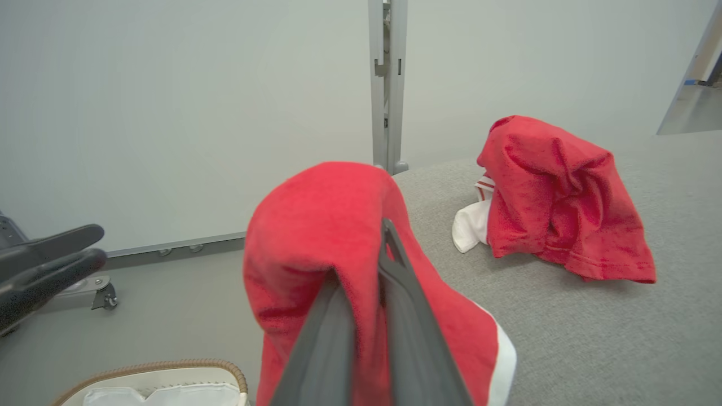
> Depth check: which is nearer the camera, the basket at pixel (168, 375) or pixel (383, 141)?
The basket at pixel (168, 375)
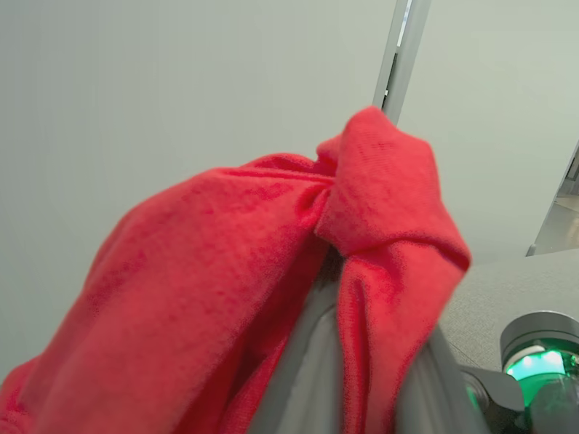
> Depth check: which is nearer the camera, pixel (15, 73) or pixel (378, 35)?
Pixel (15, 73)
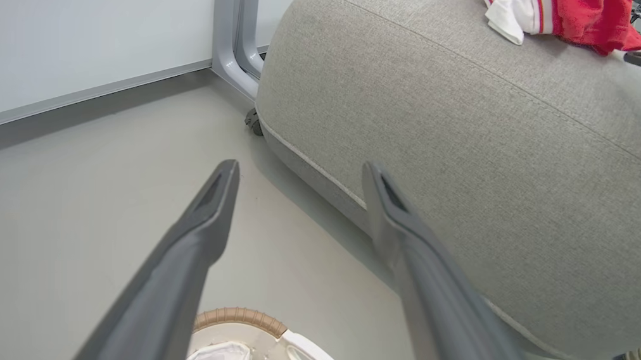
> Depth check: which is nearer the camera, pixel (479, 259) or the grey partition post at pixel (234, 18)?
Pixel (479, 259)
